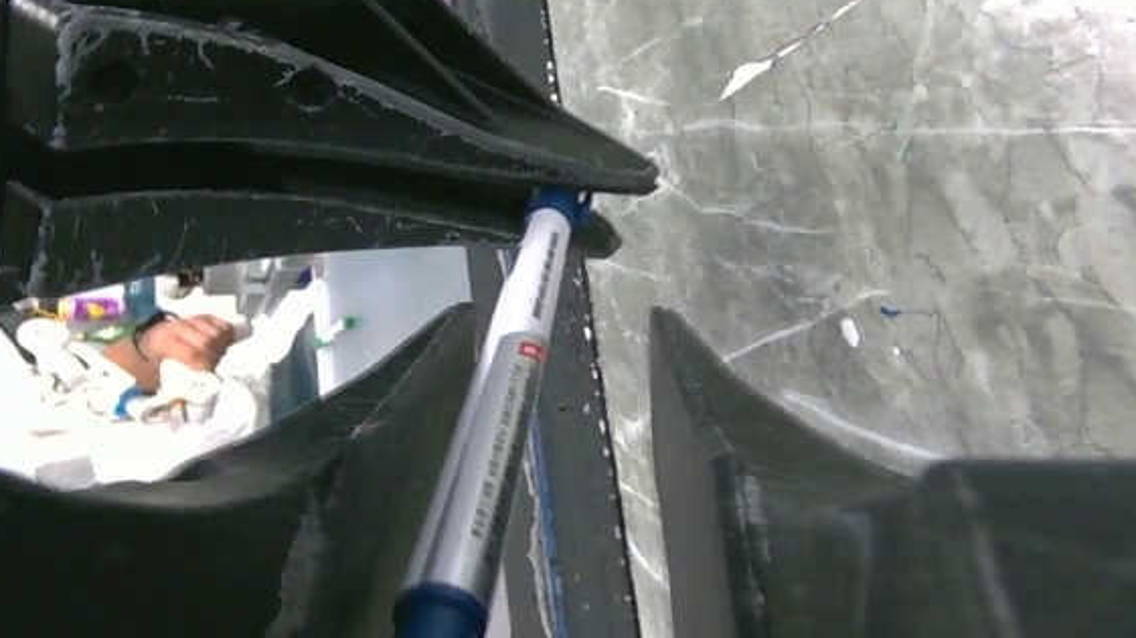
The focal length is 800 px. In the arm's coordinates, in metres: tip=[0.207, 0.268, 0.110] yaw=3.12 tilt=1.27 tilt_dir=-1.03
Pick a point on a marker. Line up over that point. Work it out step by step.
Marker: pixel (444, 602)
Going straight down, the gripper lands at: (912, 316)
Offset right in the image: about 0.054 m (measured in the arm's xy plane; from this camera angle, the point appears left of the landing spot)
Offset up in the image: about -0.025 m
Image right, in the arm's axes = (cos(yaw), sin(yaw)) = (cos(3.12), sin(3.12)) = (-1.000, 0.022)
Image up, in the arm's axes = (-sin(yaw), cos(yaw)) = (-0.022, -1.000)
Move = offset right * image right + offset up * image up = 0.054 * (-1.000, 0.022) + (-0.025) * (-0.022, -1.000) = (-0.053, 0.026) m
Target = tip + move = (0.207, 0.268) + (-0.053, 0.026) = (0.154, 0.294) m
Length of the move = sqrt((-0.053)^2 + 0.026^2) = 0.059 m
Lined up before moving (within 0.02 m)? 0.059 >= 0.02, so no
